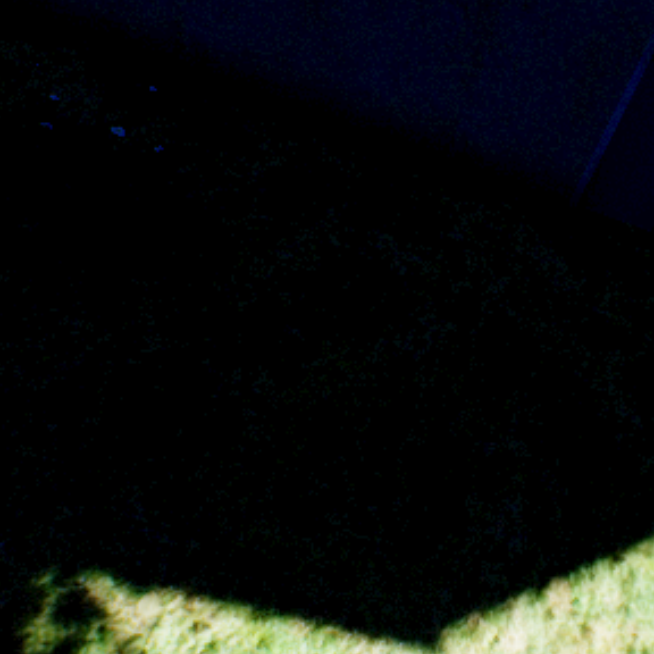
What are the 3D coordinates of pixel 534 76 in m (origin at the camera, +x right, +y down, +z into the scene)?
(1.90, -2.24, 6.33)

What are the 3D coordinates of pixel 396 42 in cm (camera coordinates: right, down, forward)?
(68, -250, 648)

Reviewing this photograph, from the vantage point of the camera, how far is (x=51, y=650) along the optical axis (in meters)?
3.01

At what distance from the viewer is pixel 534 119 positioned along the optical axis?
6563mm

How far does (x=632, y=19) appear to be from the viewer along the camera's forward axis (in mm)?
5850

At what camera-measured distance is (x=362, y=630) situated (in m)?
3.26

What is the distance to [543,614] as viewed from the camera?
3471 mm

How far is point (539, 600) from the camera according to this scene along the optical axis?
353cm

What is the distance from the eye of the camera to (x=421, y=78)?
260 inches

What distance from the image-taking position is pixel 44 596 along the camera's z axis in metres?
3.17

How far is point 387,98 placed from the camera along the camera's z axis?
681cm
